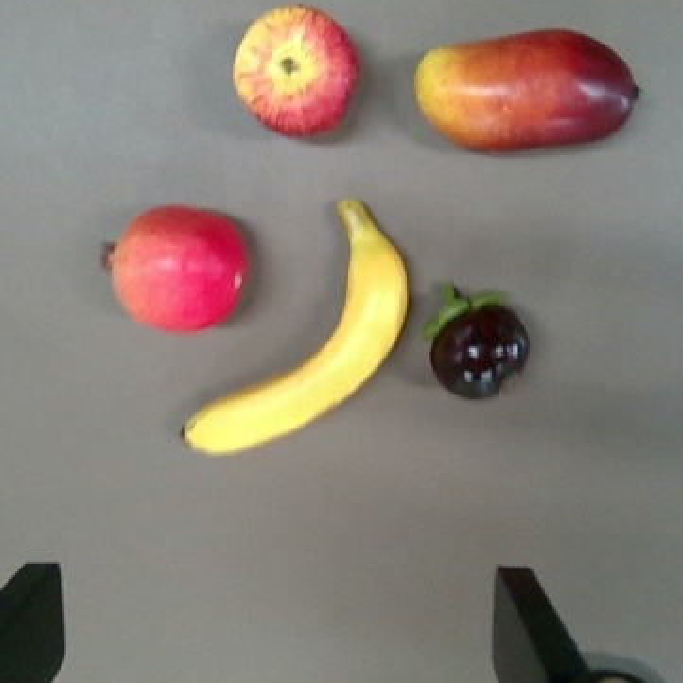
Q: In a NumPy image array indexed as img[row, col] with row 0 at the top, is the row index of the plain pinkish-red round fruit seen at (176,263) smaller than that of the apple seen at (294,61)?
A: no
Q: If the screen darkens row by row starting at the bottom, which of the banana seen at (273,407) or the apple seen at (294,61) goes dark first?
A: the banana
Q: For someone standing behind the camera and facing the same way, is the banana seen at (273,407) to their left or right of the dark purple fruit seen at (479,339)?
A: left
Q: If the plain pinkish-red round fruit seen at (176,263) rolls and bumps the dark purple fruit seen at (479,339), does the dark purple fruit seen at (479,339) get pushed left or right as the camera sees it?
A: right
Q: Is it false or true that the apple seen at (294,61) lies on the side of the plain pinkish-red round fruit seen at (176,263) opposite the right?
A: false
